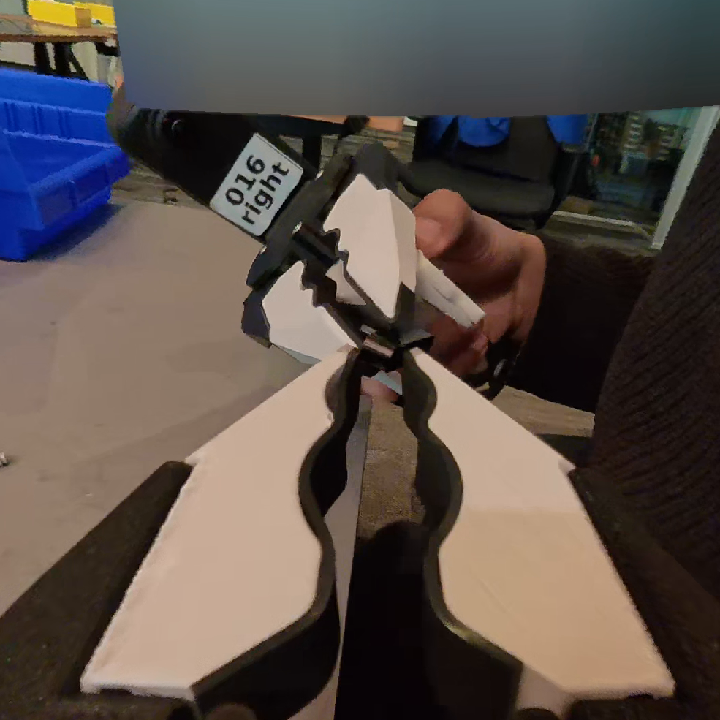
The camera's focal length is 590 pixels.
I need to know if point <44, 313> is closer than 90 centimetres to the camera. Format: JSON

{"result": true}

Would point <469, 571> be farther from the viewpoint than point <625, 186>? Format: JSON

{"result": false}

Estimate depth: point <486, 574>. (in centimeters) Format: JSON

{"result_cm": 7.3}

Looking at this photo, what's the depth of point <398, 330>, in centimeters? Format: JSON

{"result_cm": 15.4}

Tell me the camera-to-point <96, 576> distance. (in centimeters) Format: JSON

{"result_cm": 7.5}

